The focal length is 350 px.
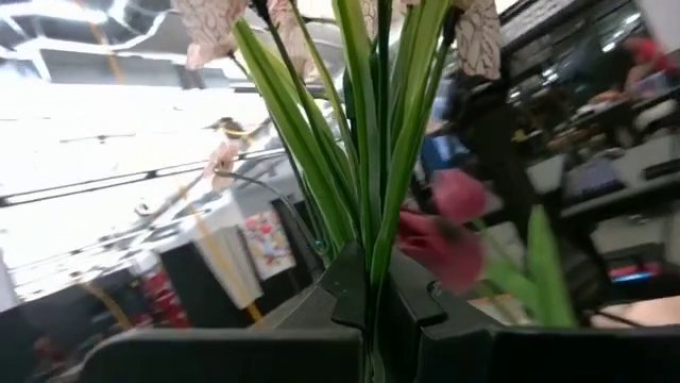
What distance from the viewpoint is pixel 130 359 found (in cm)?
3.6

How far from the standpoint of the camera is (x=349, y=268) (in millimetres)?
80

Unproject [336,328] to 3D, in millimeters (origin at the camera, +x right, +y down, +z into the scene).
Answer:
(-1, 22, 57)

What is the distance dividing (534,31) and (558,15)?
0.079 feet

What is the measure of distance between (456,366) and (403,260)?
39 mm

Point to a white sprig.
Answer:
(367, 160)

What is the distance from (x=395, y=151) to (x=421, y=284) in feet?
0.121

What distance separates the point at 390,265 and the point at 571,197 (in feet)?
3.743

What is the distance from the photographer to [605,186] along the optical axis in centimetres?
97.5

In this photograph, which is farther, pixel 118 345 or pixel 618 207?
pixel 618 207

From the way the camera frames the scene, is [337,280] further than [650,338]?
Yes

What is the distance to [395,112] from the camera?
92 millimetres

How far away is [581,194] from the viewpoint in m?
0.997

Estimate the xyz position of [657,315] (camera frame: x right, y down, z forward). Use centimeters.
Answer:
(44.9, 17.2, 48.7)

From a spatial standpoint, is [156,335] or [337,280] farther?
[337,280]

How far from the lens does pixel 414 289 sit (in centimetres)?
7.0

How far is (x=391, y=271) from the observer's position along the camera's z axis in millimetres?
81

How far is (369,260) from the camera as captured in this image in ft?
0.285
